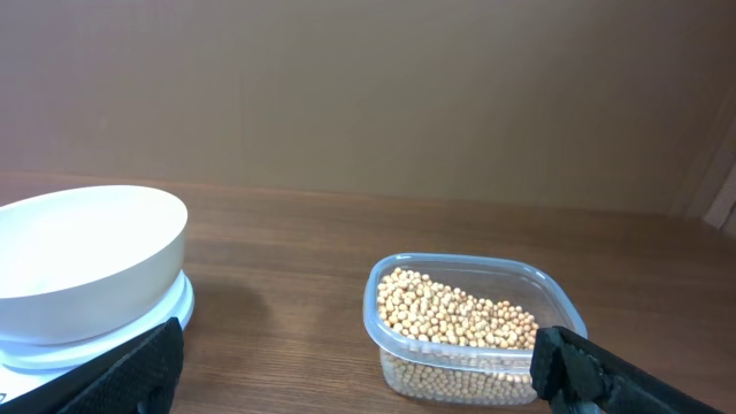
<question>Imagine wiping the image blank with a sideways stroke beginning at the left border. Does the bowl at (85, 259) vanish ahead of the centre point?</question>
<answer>yes</answer>
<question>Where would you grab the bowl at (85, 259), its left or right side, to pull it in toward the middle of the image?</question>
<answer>right</answer>
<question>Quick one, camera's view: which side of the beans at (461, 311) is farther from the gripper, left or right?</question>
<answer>right</answer>
